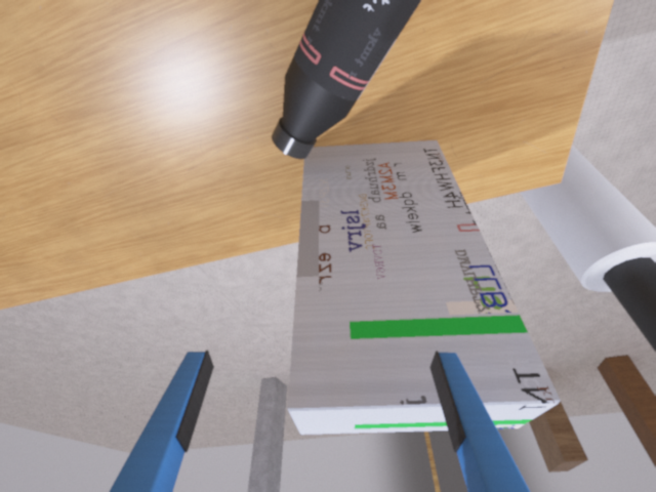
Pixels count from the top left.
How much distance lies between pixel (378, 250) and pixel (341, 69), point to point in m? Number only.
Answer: 0.102
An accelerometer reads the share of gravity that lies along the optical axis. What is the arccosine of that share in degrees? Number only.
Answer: 48
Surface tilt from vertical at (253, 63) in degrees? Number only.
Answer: 90
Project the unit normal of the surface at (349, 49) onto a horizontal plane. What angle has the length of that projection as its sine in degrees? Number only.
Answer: 3
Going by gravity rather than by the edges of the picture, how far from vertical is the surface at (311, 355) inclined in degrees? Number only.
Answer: 0
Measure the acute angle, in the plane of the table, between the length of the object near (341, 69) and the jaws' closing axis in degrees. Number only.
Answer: 61
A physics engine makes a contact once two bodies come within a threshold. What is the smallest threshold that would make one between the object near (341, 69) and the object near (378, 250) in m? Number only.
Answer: 0.008
